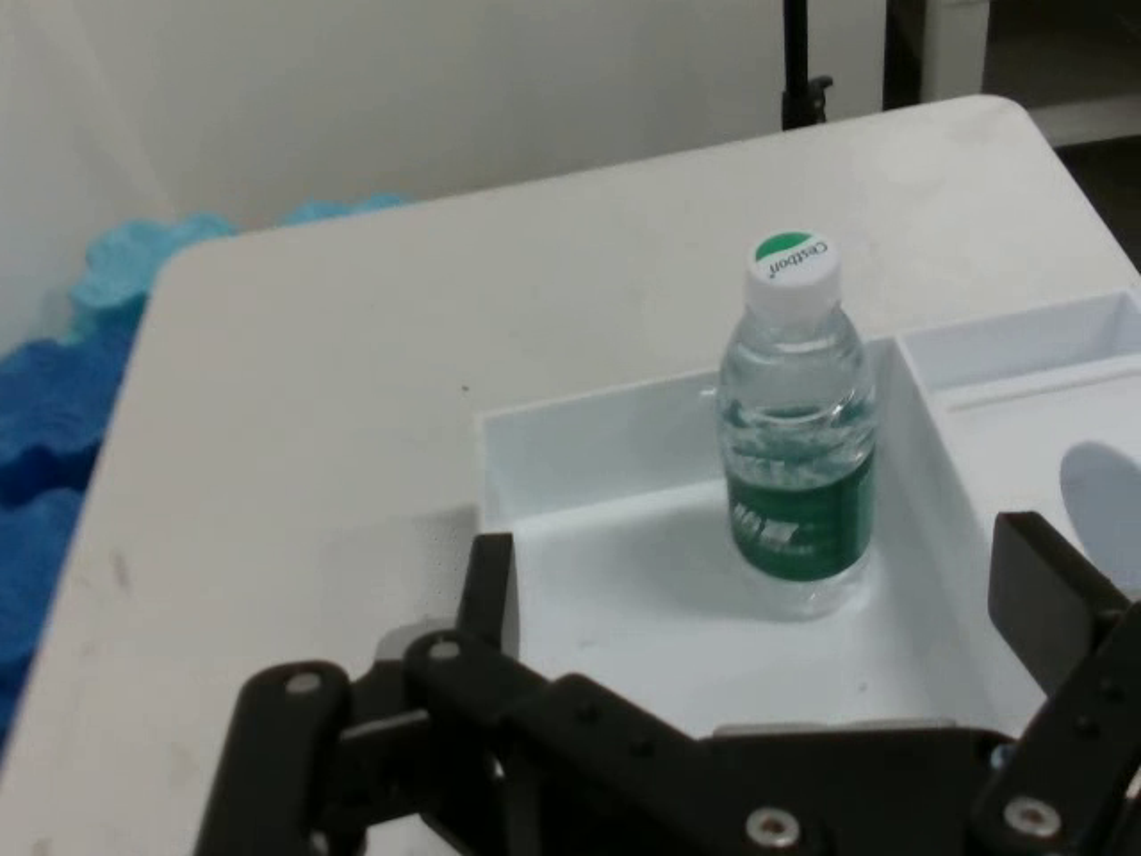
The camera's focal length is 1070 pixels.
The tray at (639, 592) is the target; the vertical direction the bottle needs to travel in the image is down.
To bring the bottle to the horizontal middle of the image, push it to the left.
